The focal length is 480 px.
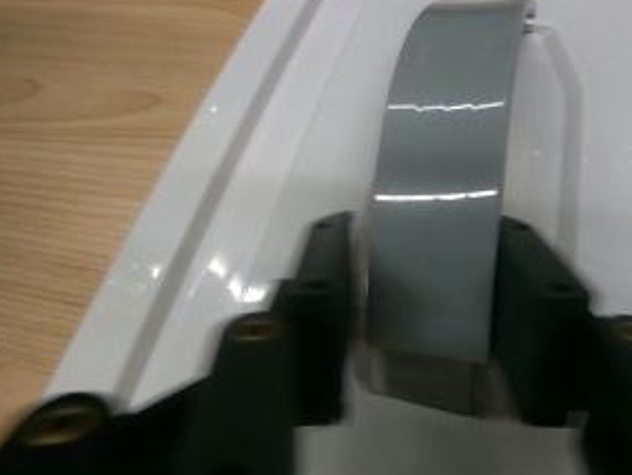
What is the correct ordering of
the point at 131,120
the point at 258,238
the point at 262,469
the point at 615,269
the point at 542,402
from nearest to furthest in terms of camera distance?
the point at 262,469, the point at 542,402, the point at 615,269, the point at 258,238, the point at 131,120

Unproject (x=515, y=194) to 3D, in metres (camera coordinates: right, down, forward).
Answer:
(0.057, -0.012, 0.131)

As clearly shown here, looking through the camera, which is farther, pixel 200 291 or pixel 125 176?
pixel 125 176

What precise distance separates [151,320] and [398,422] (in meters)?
0.068

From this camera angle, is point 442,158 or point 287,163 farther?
point 287,163

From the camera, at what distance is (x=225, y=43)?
0.604 feet

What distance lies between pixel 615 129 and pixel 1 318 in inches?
7.20

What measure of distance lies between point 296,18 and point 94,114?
80 millimetres

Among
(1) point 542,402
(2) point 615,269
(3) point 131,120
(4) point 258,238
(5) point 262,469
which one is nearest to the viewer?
(5) point 262,469

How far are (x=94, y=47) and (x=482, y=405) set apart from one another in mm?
187

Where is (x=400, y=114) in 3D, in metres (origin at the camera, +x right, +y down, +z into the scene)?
(0.015, -0.022, 0.083)

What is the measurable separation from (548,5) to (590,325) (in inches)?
5.83

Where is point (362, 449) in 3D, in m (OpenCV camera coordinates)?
(0.011, 0.047, 0.106)

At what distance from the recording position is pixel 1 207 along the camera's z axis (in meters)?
0.160

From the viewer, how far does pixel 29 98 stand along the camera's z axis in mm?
184

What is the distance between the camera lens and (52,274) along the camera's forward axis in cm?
14.4

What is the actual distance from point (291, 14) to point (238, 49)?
2.6 cm

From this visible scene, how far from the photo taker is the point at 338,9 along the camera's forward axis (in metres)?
0.184

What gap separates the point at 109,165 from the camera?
0.531 ft

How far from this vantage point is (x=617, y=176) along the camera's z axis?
0.128m

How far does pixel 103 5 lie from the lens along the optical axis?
208 mm

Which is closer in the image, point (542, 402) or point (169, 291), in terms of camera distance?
point (542, 402)

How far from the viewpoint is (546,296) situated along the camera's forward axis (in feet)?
0.223
